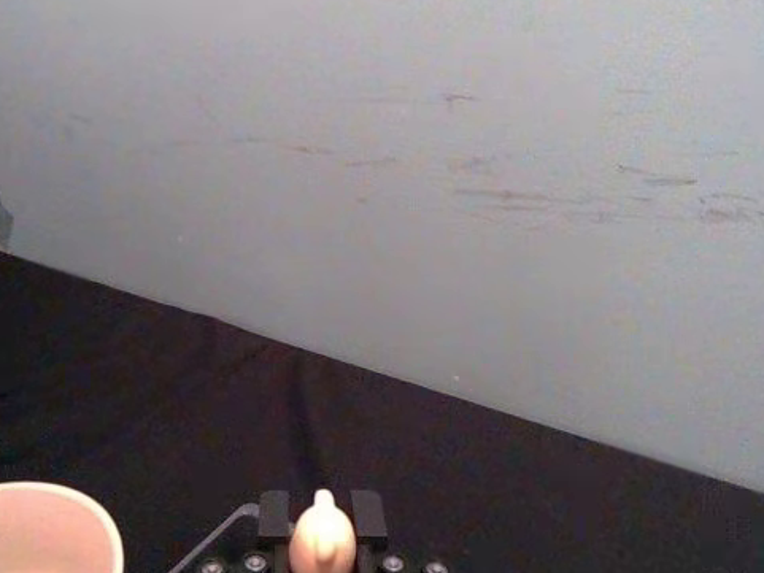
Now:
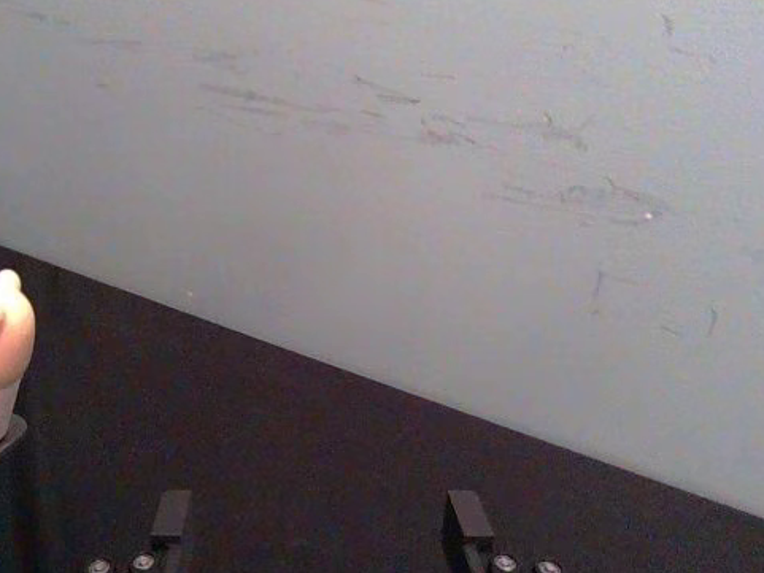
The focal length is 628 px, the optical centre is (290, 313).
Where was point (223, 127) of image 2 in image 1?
[481, 225]
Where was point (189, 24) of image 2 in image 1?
[442, 138]
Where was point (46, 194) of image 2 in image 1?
[317, 295]
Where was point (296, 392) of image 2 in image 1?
[583, 479]
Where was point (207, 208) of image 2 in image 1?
[470, 299]
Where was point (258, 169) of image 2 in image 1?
[519, 260]
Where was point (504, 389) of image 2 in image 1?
out of view
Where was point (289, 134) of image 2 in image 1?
[551, 226]
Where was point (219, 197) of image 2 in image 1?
[482, 288]
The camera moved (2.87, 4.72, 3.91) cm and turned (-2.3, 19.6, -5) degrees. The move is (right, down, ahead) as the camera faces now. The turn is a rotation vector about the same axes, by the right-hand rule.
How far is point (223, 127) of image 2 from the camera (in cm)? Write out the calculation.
Same point in image 1: (481, 225)
Lens distortion: small
Corrected for the turn = (481, 225) rotated by (2.3, -19.6, 5) degrees = (269, 211)
Parallax in y = 211 - 127 = 84 px
Pixels from centre = 211 - 313 = -102 px
Depth = (focal length * move down - pixels from centre * move ahead) / parallax = (628 * 4.72 - (-102) * 3.91) / 84 = (2964.16 - (-398.82)) / 84 = 3362.98 / 84 = 40.0 cm
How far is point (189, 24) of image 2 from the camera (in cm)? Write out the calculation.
Same point in image 1: (442, 138)
Lens distortion: small
Corrected for the turn = (442, 138) rotated by (2.3, -19.6, 5) degrees = (240, 120)
Parallax in y = 120 - 24 = 96 px
Pixels from centre = 120 - 313 = -193 px
Depth = (focal length * move down - pixels from centre * move ahead) / parallax = (628 * 4.72 - (-193) * 3.91) / 96 = (2964.16 - (-754.63)) / 96 = 3718.79 / 96 = 38.7 cm
